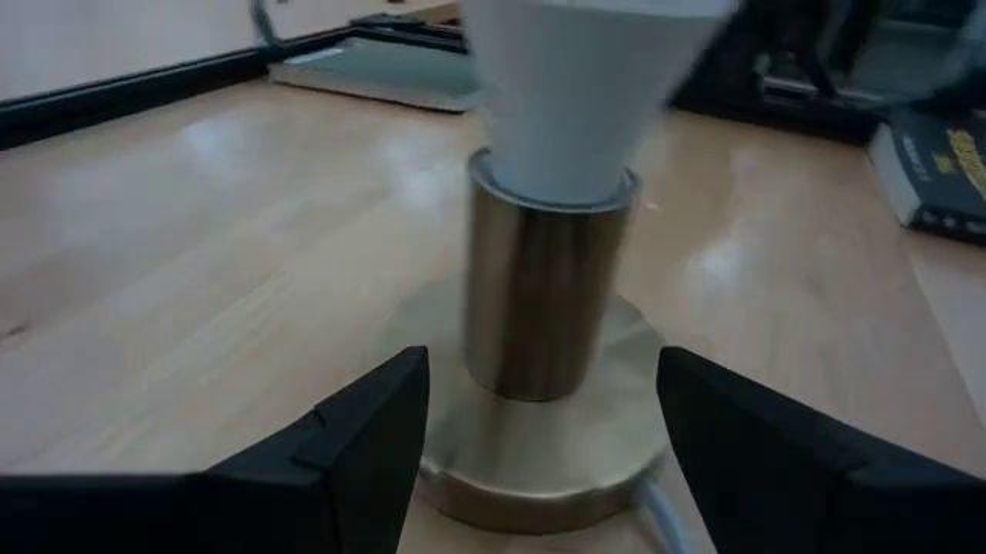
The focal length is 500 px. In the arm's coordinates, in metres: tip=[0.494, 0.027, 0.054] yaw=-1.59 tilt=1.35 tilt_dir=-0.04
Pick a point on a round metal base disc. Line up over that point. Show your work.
Round metal base disc: pixel (535, 467)
Going straight down, the gripper lands at: (518, 475)
Offset right in the image: about 0.005 m
Offset up in the image: about 0.002 m
Image right, in the arm's axes = (cos(yaw), sin(yaw)) = (cos(-1.59), sin(-1.59)) = (-0.019, -1.000)
Image up, in the arm's axes = (-sin(yaw), cos(yaw)) = (1.000, -0.019)
Move = offset right * image right + offset up * image up = 0.005 * (-0.019, -1.000) + 0.002 * (1.000, -0.019) = (0.002, -0.005) m
Goal = tip + move = (0.494, 0.027) + (0.002, -0.005) = (0.496, 0.022) m
Distance to move = sqrt(0.002^2 + (-0.005)^2) = 0.005 m
Lined up to begin with (within 0.02 m)? 0.005 < 0.02, so yes
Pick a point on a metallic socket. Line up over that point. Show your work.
Metallic socket: pixel (543, 245)
Going straight down, the gripper lands at: (518, 475)
Offset right in the image: about -0.001 m
Offset up in the image: about 0.023 m
Image right, in the arm's axes = (cos(yaw), sin(yaw)) = (cos(-1.59), sin(-1.59)) = (-0.019, -1.000)
Image up, in the arm's axes = (-sin(yaw), cos(yaw)) = (1.000, -0.019)
Move = offset right * image right + offset up * image up = -0.001 * (-0.019, -1.000) + 0.023 * (1.000, -0.019) = (0.023, 0.001) m
Goal = tip + move = (0.494, 0.027) + (0.023, 0.001) = (0.517, 0.028) m
Distance to move = sqrt(0.023^2 + 0.001^2) = 0.023 m
Lined up to begin with (within 0.02 m)? 0.023 >= 0.02, so no
